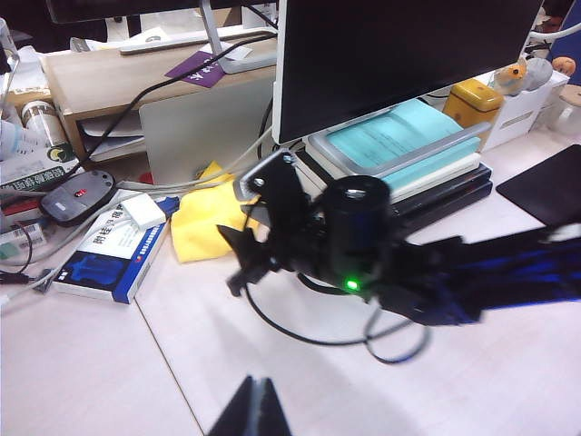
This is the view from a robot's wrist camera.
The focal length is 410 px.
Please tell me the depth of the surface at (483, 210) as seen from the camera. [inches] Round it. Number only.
29

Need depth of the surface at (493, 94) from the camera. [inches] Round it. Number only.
30

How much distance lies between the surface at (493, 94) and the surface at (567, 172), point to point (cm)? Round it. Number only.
24

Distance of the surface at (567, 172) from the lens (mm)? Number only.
832

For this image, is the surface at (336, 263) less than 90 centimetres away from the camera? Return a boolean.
true

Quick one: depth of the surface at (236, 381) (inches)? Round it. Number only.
19

